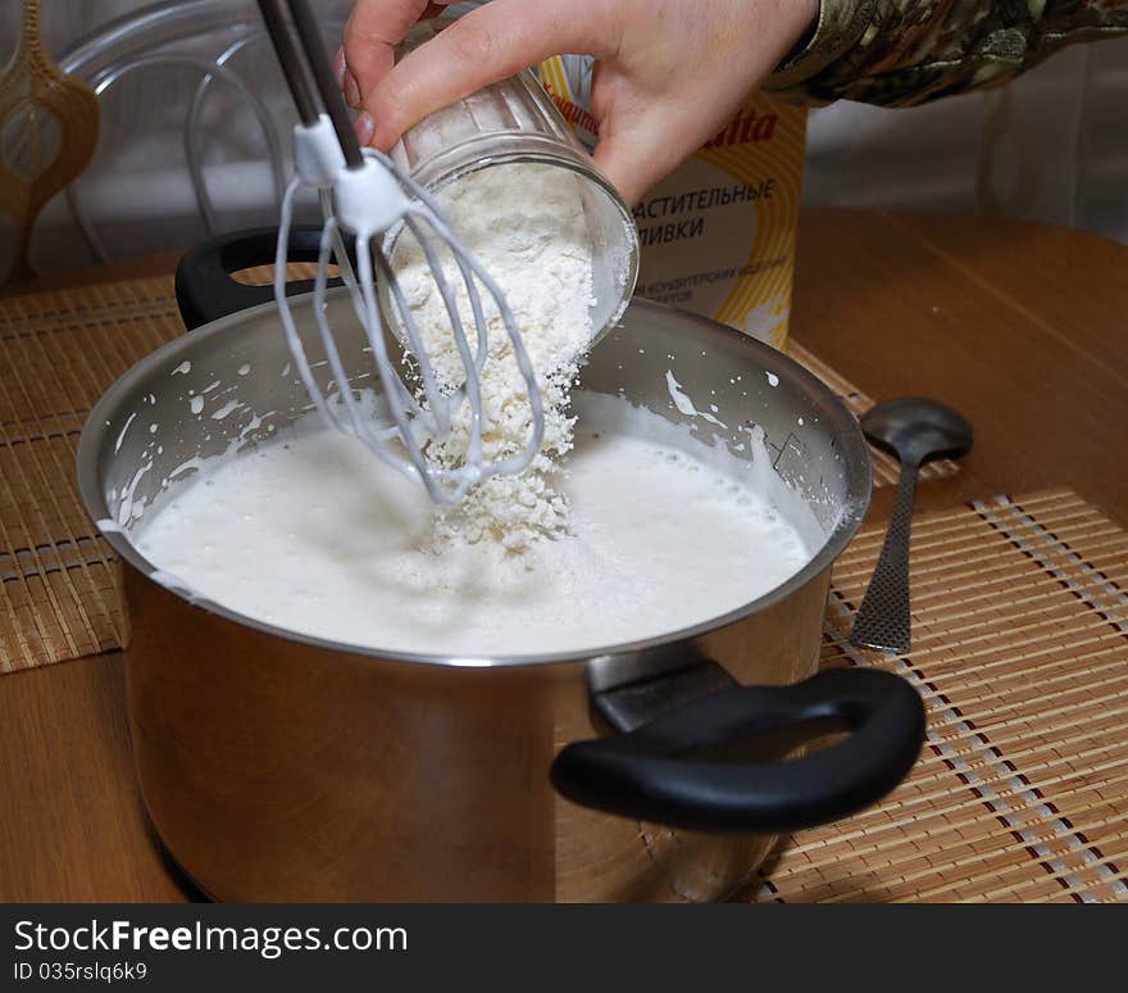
Give your best guess for how wide the stainless steel pot is. (in centimeters) 21.0
Give your best guess for how wide the glass measuring cup is. (in centimeters) 6.7
Give your best guess for how wide the yellow product box is. (in centimeters) 8.6
Identify the one closer to the camera: the stainless steel pot or the metal spoon. stainless steel pot
